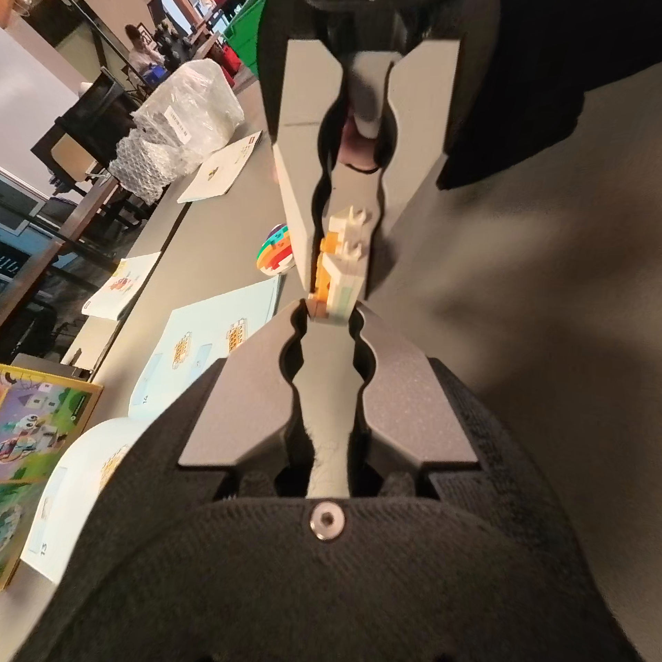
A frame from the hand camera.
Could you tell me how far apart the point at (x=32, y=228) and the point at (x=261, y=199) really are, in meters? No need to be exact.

6.66 m

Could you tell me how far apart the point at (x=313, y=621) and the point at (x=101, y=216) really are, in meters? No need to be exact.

2.67 m

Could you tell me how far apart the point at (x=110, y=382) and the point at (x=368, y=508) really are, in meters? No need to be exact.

0.40 m

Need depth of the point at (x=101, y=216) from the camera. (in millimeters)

1971 mm

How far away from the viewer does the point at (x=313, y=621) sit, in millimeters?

40 mm

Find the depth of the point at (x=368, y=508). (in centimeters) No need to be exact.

5 cm

